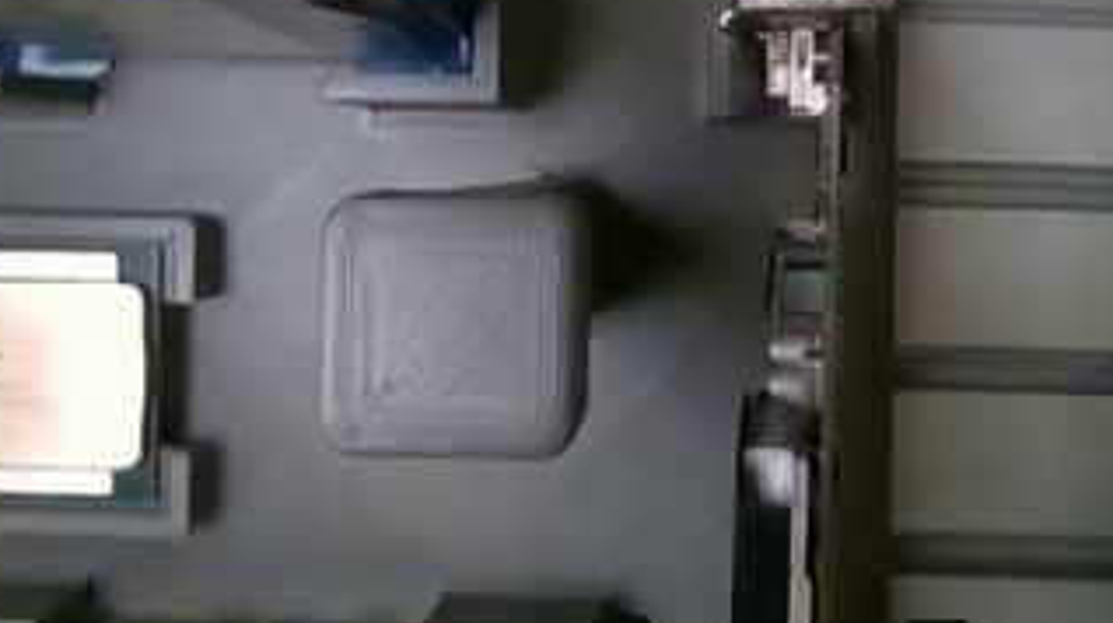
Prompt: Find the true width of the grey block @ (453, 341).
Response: About 2.9 cm, judging by the image.

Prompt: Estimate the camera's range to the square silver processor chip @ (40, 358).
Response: 27.5 cm, roughly.

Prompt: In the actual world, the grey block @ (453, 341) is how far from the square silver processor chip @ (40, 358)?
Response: Just about 16.4 cm.

